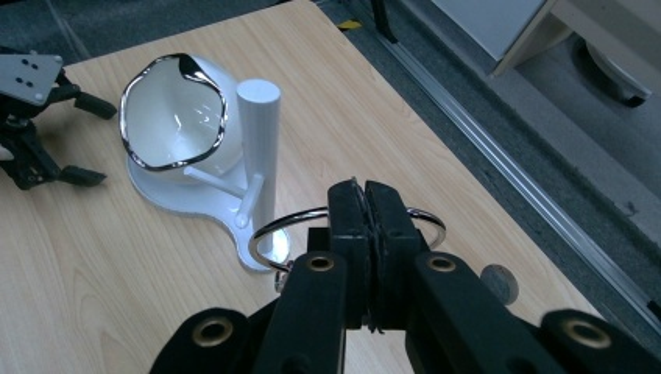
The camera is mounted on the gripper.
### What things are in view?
Two grippers, metal ring, white cup, white stand, wooden table

### How distant is point <145, 359> from the bowl at <173, 109>?
0.264 m.

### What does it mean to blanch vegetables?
Boil briefly, then cool in ice water

### does the camera sit more than 0.2 m from point <192, 270>
Yes.

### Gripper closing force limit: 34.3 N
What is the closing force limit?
34.3 N

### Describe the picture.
A black gripper holds a metal ring over a wooden table, near a white stand with an upright post and a white cup with a shiny silver rim, while another robot gripper shows at the left.

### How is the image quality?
The scene is evenly lit and fairly clear, though a little soft and grainy.

